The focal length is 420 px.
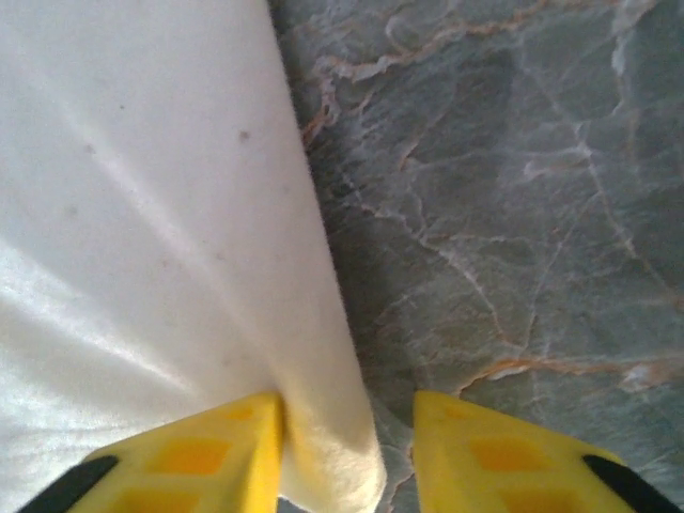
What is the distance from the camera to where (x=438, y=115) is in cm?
7.3

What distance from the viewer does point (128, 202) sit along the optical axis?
0.274 feet

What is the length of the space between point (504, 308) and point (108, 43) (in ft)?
0.291

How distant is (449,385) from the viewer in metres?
0.089

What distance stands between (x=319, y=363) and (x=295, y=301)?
0.048 ft

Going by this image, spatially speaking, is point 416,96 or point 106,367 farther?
point 106,367

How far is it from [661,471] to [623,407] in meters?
0.018

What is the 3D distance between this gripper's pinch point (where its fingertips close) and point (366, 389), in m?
0.006

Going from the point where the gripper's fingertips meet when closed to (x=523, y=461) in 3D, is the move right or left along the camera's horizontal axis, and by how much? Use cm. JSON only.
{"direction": "right", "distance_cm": 2.8}

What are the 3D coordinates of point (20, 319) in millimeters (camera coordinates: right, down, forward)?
(-75, 15, 95)

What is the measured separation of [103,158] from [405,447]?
0.295 feet

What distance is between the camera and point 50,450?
0.108 m

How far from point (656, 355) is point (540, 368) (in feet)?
0.070

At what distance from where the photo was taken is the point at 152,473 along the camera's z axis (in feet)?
0.198

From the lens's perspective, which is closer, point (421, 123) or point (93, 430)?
point (421, 123)

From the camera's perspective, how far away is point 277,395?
0.291 ft

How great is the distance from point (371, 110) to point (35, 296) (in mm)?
84

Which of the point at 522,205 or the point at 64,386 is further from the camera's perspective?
the point at 64,386

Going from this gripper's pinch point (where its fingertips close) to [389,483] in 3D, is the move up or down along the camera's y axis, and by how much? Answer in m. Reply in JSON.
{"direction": "down", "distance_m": 0.021}

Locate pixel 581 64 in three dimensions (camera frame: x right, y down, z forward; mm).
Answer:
(38, -30, 67)

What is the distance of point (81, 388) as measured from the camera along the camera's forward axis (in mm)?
100

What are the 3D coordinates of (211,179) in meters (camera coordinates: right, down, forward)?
(-0.026, -0.014, 0.080)

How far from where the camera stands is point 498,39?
68 mm

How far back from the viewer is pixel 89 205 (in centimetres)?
8.4

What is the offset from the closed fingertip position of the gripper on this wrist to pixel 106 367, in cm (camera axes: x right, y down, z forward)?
(-5.7, -0.8, 0.4)
